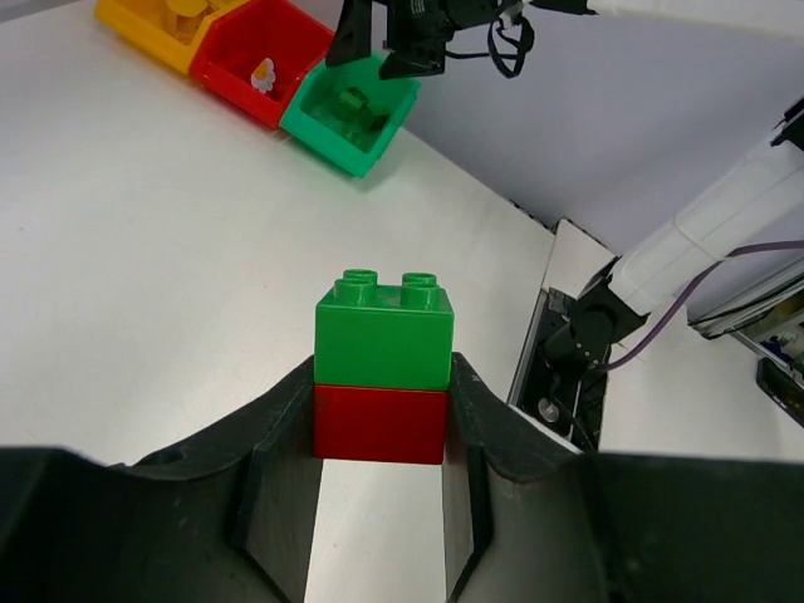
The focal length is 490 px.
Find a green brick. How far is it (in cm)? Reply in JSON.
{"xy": [383, 336], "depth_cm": 10.9}
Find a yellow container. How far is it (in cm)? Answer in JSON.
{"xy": [168, 28], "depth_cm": 62.0}
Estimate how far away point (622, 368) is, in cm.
66.8
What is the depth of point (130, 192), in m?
0.486
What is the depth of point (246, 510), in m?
0.067
